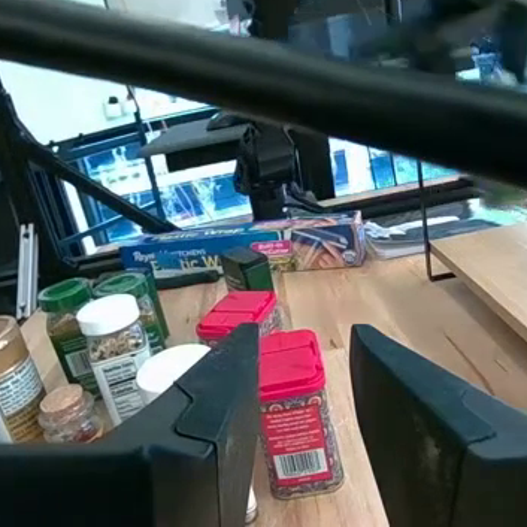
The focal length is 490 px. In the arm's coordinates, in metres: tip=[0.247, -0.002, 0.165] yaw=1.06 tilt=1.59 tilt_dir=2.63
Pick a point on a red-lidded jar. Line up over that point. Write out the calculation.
Red-lidded jar: at (291, 411)
Going straight down, the gripper lands: below the picture
Error right in the picture ~ -0.015 m
Error up in the picture ~ 0.131 m
Picture right, in the arm's axes = (cos(yaw), sin(yaw)) = (cos(1.06), sin(1.06)) = (0.489, 0.872)
Picture up, in the arm's axes = (-sin(yaw), cos(yaw)) = (-0.872, 0.489)
Move = error right * picture right + error up * picture up = -0.015 * (0.489, 0.872) + 0.131 * (-0.872, 0.489) = (-0.122, 0.051) m
New position = tip + move = (0.247, -0.002) + (-0.122, 0.051) = (0.125, 0.049) m
Length of the move = sqrt((-0.122)**2 + 0.051**2) = 0.132 m
Lined up before moving (within 0.02 m)? 0.132 >= 0.02, so no
